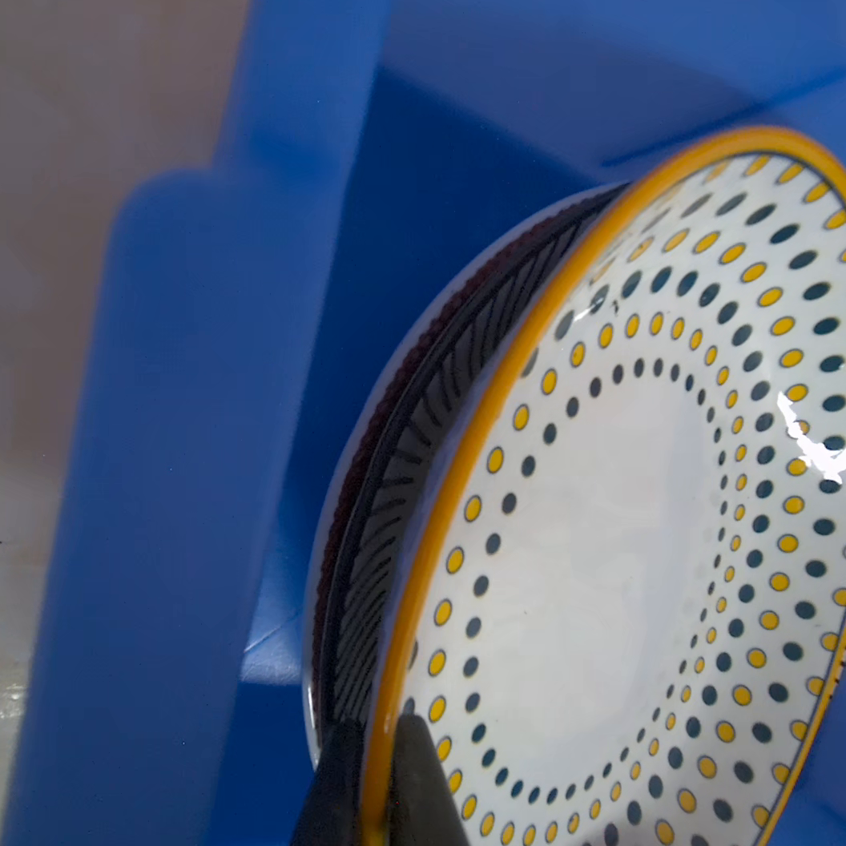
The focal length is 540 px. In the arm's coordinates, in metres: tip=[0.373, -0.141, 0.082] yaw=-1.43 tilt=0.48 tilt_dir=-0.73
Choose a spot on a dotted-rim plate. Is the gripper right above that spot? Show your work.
Dotted-rim plate: pixel (636, 554)
Going straight down, the gripper lands at: (275, 595)
Gap right in the image ≈ 0.110 m
Gap up in the image ≈ 0.008 m
Image right, in the arm's axes = (cos(yaw), sin(yaw)) = (cos(-1.43), sin(-1.43)) = (0.140, -0.990)
Image up, in the arm's axes = (-sin(yaw), cos(yaw)) = (0.990, 0.140)
Move = gap right · image right + gap up · image up = 0.110 · (0.140, -0.990) + 0.008 · (0.990, 0.140) = (0.023, -0.108) m
Target = tip + move = (0.373, -0.141) + (0.023, -0.108) = (0.396, -0.249) m
Distance to move = √(0.023² + (-0.108)²) = 0.110 m
Lined up (within 0.02 m)? 0.110 ≥ 0.02, so no
